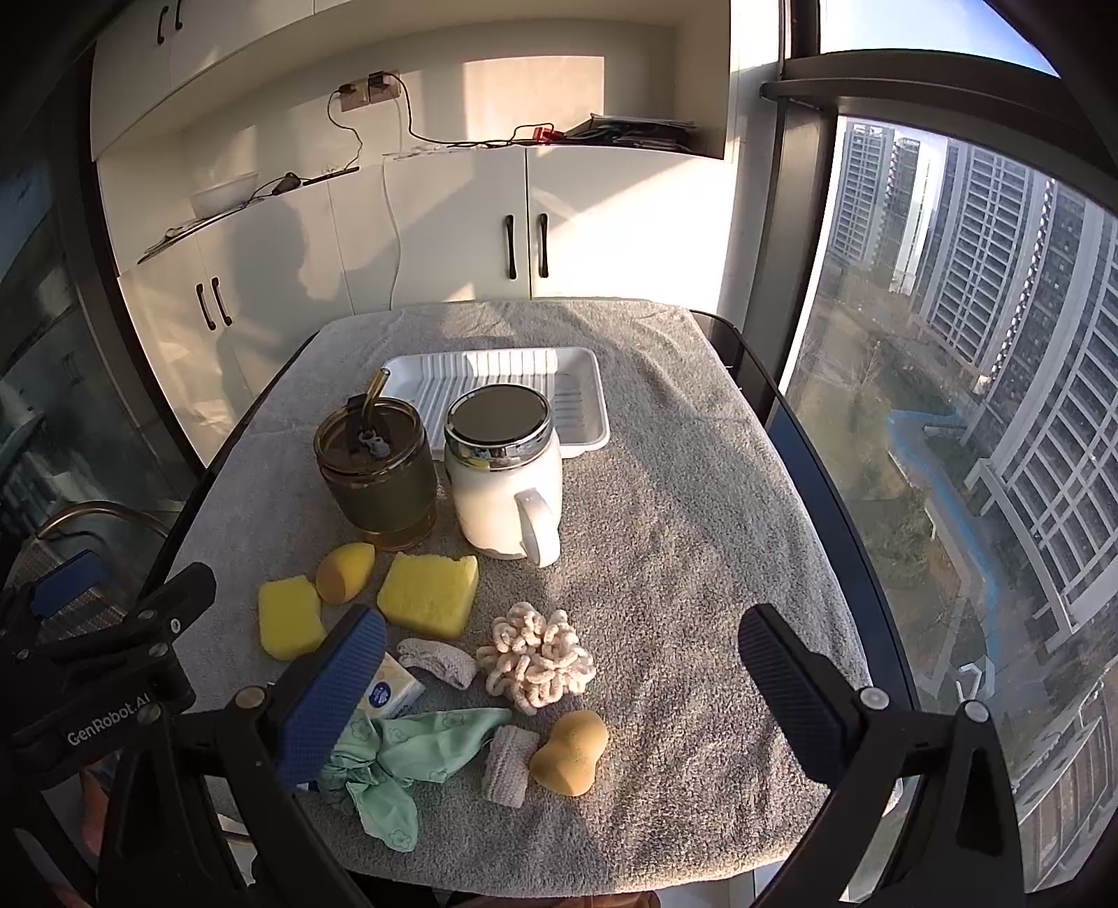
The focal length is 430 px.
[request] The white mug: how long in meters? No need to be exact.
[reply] Roughly 0.14 m
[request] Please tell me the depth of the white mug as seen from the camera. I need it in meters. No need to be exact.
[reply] Roughly 0.28 m
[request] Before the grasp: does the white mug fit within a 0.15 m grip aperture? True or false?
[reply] True
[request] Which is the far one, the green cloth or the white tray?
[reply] The white tray
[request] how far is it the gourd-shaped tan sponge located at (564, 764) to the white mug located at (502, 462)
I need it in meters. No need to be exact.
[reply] Roughly 0.19 m
